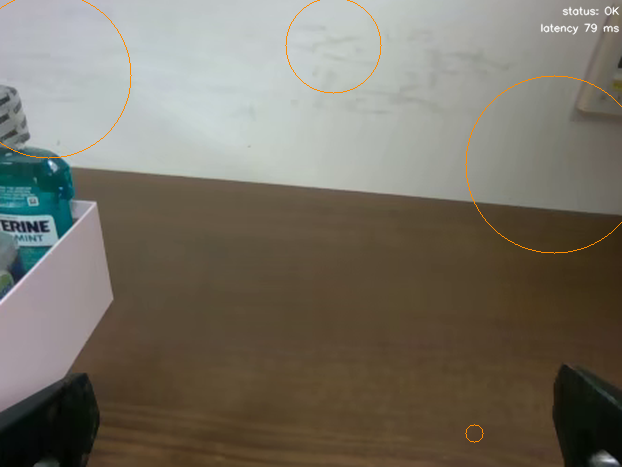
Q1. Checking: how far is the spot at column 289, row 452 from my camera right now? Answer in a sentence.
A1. The z-distance from the camera to the spot at column 289, row 452 is 10.6 inches.

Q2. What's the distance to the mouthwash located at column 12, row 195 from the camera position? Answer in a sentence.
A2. The camera sees the mouthwash located at column 12, row 195 at a depth of 11.5 inches.

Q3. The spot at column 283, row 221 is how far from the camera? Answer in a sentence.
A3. The distance from the camera to the spot at column 283, row 221 is 20.9 inches.

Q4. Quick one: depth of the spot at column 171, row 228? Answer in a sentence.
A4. The estimated depth of the spot at column 171, row 228 from the camera is 19.3 inches.

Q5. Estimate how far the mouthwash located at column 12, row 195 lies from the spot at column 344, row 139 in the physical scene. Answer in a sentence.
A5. The distance of the spot at column 344, row 139 from the mouthwash located at column 12, row 195 is about 15.9 inches.

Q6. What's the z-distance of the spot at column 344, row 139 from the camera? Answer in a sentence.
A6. The depth of the spot at column 344, row 139 is 23.5 inches.

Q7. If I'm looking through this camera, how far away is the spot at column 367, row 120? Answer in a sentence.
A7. The camera is separated from the spot at column 367, row 120 by 23.0 inches.

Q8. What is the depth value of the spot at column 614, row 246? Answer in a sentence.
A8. The estimated depth of the spot at column 614, row 246 from the camera is 21.7 inches.

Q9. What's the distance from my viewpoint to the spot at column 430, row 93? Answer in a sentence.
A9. Along the camera's viewing axis, the spot at column 430, row 93 is 22.2 inches out.

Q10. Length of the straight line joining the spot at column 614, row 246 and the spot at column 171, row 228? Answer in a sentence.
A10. Taking depth into account, the spot at column 614, row 246 and the spot at column 171, row 228 are 21.2 inches apart.

